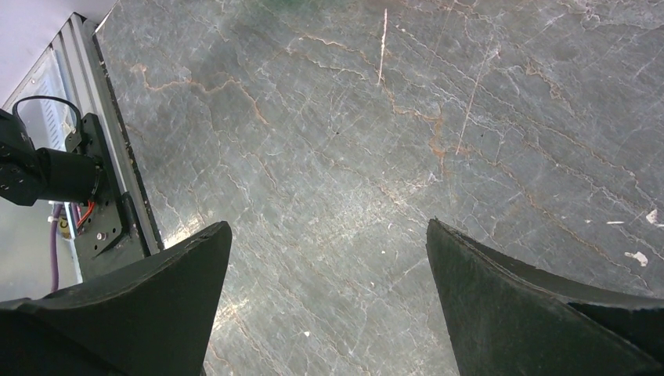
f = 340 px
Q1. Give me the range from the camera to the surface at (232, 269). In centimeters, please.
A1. 33.1 centimeters

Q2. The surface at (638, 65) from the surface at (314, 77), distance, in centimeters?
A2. 23.6 centimeters

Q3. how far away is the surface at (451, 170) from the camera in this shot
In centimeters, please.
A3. 25.1 centimeters

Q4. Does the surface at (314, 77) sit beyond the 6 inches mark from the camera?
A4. yes

